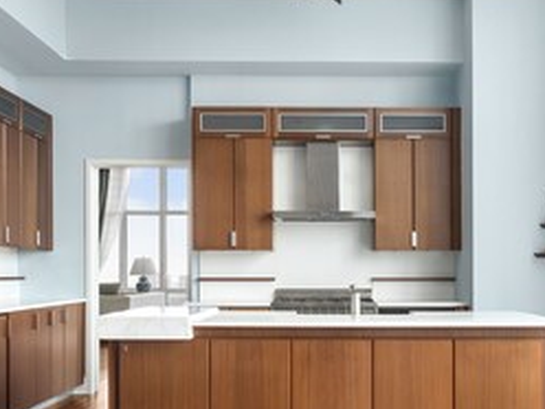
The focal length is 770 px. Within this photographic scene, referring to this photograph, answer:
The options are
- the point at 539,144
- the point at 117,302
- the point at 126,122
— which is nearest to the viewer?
the point at 539,144

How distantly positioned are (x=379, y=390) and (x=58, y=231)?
396cm

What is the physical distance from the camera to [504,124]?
592cm

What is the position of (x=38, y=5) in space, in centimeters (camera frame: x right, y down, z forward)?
(-170, -146, 592)

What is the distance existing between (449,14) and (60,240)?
390cm

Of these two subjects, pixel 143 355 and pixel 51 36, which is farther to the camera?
pixel 51 36

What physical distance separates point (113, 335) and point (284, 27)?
128 inches

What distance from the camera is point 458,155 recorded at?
6377mm

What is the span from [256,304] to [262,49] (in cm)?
218

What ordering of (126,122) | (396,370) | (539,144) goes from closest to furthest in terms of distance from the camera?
(396,370)
(539,144)
(126,122)

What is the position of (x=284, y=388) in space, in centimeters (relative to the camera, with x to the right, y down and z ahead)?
(7, 98, 408)

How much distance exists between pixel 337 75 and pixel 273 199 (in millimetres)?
1221

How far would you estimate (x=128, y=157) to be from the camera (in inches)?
276

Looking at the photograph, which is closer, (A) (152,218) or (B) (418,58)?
(B) (418,58)

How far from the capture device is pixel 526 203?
587 cm

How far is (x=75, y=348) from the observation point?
687 centimetres

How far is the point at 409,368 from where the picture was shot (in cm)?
403

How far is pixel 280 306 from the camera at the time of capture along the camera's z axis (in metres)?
6.57

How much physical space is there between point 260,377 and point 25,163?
3.30m

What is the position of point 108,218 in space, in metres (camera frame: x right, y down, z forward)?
(-2.12, 0.20, 10.40)

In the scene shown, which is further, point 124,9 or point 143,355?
point 124,9

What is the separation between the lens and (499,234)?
586cm

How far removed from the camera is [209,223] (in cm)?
654
